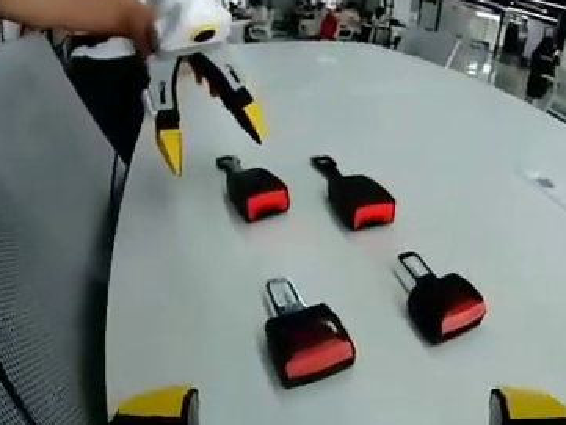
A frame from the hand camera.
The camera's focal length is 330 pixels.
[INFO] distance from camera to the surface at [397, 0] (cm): 502.2
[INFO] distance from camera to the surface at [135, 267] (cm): 29.0
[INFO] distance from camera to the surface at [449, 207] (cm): 36.2
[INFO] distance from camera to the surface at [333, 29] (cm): 461.6
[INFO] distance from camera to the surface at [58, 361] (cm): 18.9
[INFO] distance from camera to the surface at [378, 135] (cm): 53.5
